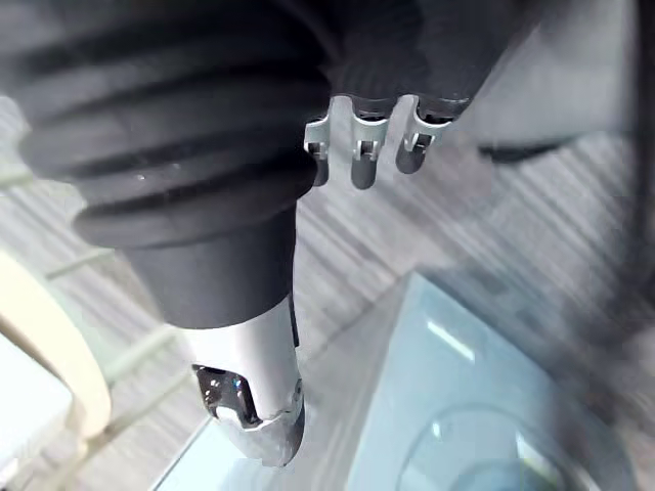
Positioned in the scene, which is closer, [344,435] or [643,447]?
[344,435]

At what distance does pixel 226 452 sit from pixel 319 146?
76.2 centimetres

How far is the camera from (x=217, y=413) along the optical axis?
73 millimetres

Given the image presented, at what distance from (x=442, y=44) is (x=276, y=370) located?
8.8 cm

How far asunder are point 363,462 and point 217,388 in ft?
0.94

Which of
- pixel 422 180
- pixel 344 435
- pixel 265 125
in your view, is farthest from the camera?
pixel 422 180

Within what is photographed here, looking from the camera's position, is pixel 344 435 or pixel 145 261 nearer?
pixel 145 261

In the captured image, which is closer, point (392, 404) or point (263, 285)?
point (263, 285)

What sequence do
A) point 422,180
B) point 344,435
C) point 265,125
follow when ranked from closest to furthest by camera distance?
point 265,125 < point 344,435 < point 422,180

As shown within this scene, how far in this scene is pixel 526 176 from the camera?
18.59 inches

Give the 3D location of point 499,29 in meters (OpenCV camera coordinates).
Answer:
(0.044, -0.056, 0.075)

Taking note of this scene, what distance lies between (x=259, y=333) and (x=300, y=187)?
0.105 feet

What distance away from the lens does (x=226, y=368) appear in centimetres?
6.7

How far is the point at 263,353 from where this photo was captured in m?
0.07

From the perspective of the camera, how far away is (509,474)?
1.247ft

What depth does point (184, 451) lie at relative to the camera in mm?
654

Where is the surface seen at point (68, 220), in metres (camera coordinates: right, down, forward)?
(-0.708, -0.106, 0.860)

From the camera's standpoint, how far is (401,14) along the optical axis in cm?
6.4

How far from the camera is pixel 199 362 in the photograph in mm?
67

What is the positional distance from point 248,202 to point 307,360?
2.624 ft

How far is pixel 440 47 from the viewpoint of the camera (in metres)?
0.08

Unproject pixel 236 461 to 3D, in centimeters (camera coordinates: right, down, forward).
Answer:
(-18.5, 45.0, 68.0)
